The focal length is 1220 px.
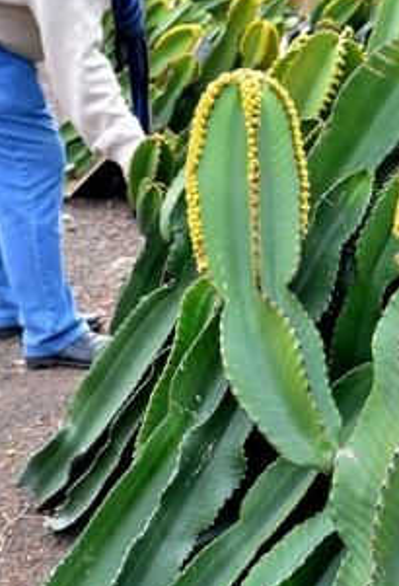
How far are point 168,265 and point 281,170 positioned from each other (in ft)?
2.40

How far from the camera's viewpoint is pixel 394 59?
257 cm

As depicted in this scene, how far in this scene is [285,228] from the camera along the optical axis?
226 cm

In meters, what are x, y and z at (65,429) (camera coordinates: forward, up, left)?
(3.04, -0.34, 0.33)

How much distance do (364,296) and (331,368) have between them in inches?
6.3

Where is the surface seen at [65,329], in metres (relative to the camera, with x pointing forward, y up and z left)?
(3.83, -0.12, 0.41)

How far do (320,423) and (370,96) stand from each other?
858mm

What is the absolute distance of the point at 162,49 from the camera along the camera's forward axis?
18.0 ft

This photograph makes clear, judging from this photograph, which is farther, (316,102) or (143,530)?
(316,102)

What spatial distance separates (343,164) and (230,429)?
642 mm

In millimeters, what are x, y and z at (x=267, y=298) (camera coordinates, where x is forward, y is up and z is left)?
(2178, -11, -122)

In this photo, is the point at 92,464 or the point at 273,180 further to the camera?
the point at 92,464

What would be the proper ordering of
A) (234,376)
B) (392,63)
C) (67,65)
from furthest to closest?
1. (67,65)
2. (392,63)
3. (234,376)

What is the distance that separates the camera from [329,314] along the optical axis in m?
2.65

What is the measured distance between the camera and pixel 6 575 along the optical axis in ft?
9.34

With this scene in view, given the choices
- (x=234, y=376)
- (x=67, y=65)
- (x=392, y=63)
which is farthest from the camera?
(x=67, y=65)

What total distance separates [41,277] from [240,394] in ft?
5.85

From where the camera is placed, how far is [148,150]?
3289mm

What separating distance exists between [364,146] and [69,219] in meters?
2.96

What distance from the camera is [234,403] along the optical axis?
2.40m

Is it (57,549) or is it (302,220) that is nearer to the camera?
(302,220)

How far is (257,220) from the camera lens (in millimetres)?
2234

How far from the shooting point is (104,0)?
3456mm
